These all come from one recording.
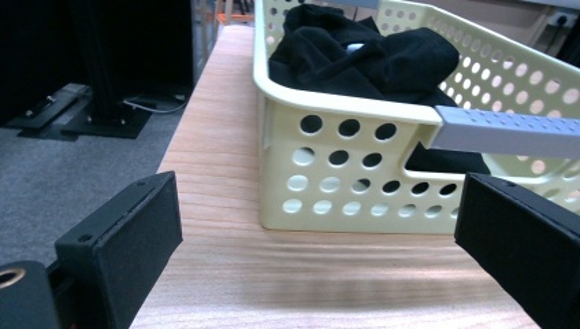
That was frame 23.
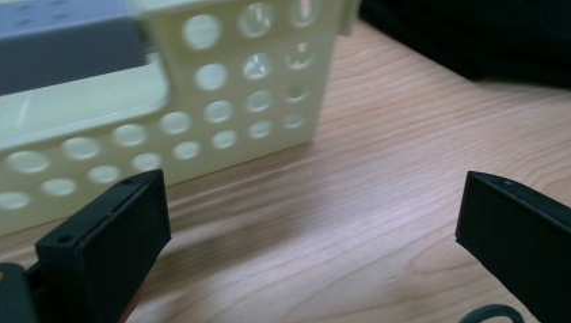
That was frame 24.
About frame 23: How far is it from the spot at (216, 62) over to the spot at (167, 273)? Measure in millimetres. I'd say 261 millimetres.
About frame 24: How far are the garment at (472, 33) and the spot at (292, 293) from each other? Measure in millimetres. It's about 169 millimetres.
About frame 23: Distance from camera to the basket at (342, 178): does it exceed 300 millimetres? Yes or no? no
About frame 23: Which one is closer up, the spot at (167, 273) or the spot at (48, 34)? It looks like the spot at (167, 273) is nearer.
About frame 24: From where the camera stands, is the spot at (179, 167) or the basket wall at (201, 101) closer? The basket wall at (201, 101) is the nearer one.
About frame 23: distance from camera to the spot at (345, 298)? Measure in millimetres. Close to 134 millimetres.
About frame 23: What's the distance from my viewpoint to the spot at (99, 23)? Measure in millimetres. It's about 1084 millimetres away.
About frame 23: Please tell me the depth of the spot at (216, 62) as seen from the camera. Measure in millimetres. Depth: 333 millimetres.
